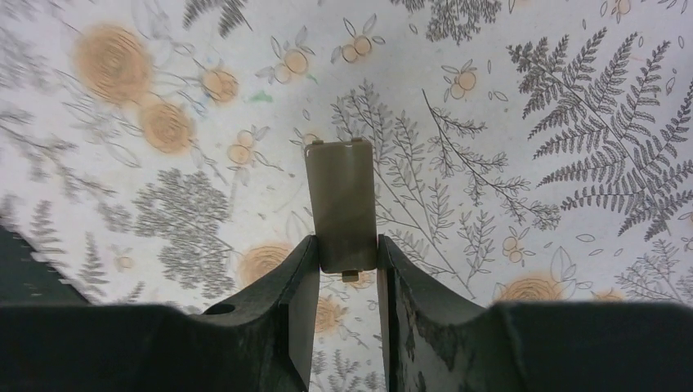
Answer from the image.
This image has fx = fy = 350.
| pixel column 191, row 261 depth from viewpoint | 221 millimeters |
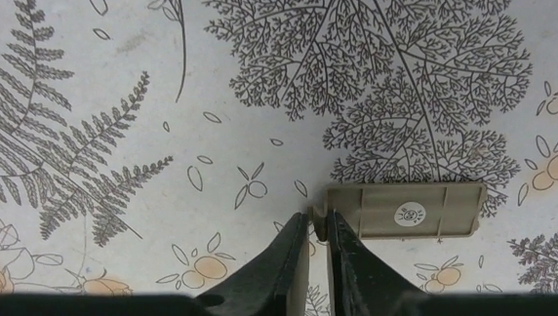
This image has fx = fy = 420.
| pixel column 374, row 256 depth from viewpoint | 98 millimeters |
